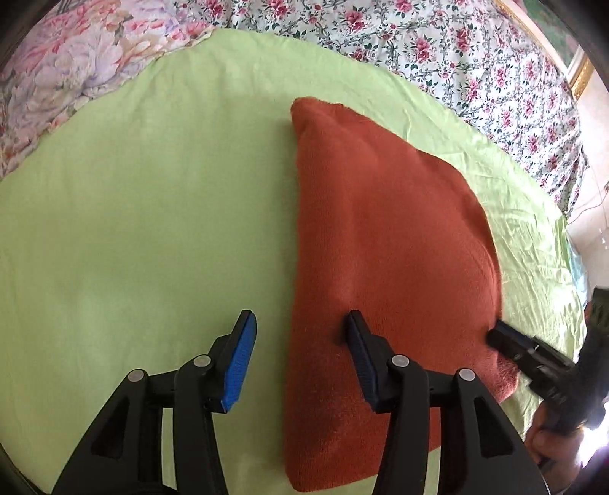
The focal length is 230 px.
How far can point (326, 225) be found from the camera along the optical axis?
0.13 meters

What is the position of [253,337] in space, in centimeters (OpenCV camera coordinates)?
(-2.3, 4.1, 10.8)

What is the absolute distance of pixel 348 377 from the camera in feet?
0.33

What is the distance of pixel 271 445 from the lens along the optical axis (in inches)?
3.80

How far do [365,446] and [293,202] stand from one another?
6.69 inches

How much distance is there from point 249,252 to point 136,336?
0.09 m

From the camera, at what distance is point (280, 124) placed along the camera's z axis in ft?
0.72

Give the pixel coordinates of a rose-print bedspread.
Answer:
[456,50]

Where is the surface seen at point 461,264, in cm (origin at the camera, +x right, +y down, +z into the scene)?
(12.8, 0.8, 15.5)

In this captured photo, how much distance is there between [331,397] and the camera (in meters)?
0.10

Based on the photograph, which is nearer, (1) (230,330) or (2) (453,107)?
(1) (230,330)

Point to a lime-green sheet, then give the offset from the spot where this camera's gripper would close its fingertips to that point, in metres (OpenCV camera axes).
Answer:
(133, 228), offset (-0.116, -0.053, 0.001)

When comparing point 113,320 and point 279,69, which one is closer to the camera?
point 113,320

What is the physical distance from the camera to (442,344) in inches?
4.87

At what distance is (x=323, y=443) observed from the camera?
86 millimetres

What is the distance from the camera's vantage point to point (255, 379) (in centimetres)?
11.3

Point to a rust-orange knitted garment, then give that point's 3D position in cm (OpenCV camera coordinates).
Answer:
(380,228), at (5.2, -1.7, 14.6)

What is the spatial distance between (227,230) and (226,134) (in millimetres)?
109

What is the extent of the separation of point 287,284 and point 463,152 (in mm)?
418

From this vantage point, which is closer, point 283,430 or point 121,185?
point 283,430
